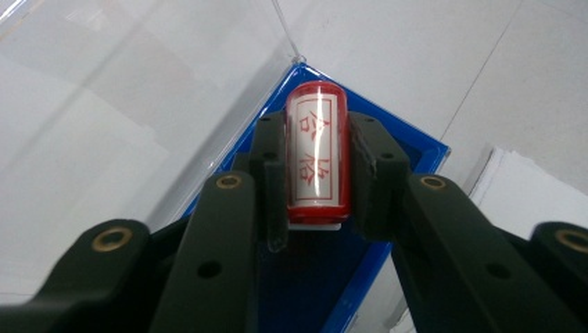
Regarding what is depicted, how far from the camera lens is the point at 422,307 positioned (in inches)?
2.74

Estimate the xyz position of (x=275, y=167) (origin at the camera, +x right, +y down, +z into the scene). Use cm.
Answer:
(-0.5, 0.0, 8.2)

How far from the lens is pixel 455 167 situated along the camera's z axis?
0.492 ft

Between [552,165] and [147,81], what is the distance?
215 mm

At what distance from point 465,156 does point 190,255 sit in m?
0.144

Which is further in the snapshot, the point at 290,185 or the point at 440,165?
the point at 440,165

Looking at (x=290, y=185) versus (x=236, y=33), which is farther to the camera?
(x=236, y=33)

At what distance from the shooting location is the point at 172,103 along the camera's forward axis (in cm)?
16.0

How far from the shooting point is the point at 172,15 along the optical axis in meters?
0.172

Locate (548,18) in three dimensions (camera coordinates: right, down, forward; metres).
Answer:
(0.146, -0.085, 0.172)

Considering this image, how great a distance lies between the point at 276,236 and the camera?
0.091m

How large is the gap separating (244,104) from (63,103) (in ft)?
0.323

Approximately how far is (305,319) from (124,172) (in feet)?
0.368

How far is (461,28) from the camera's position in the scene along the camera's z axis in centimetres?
17.0

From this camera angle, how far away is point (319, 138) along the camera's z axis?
0.098 metres

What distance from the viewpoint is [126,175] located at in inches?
5.94

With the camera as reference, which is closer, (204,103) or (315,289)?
(315,289)

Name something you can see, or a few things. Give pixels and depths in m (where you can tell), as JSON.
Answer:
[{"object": "blue ink pad tray", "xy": [408, 149]}, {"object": "red cylindrical stamp", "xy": [316, 157], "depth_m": 0.097}]
